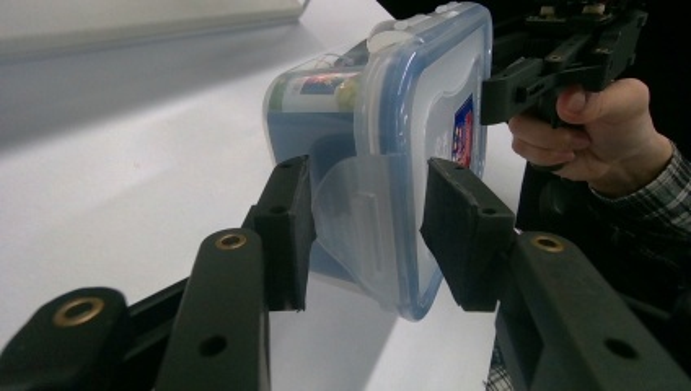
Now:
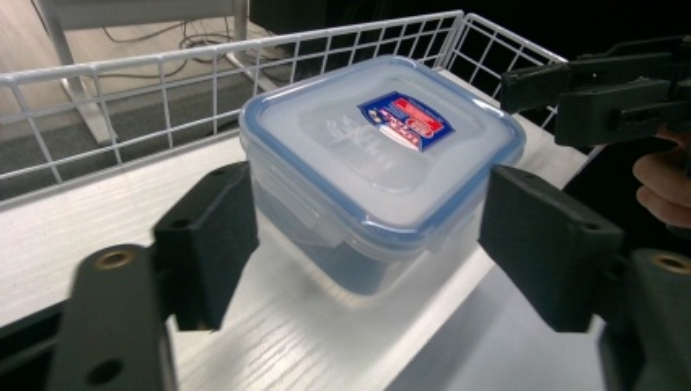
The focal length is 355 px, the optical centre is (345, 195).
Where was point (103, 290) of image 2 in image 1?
on the gripper
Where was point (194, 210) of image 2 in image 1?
on the gripper
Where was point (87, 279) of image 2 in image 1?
on the gripper
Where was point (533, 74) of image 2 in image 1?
moved
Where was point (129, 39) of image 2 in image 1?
out of view
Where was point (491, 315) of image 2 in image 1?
[310, 49]
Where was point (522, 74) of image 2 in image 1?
moved
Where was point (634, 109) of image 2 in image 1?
moved
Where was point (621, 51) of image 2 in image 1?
moved
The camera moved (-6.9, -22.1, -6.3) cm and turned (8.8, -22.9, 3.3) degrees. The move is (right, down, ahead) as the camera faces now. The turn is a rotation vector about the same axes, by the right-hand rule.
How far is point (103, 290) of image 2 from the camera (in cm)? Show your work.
Match in image 1: it moves with the camera, so can't triangulate
Estimated depth ≈ 6.1 cm
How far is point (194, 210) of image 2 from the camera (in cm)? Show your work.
Match in image 1: it moves with the camera, so can't triangulate
Estimated depth ≈ 7.9 cm
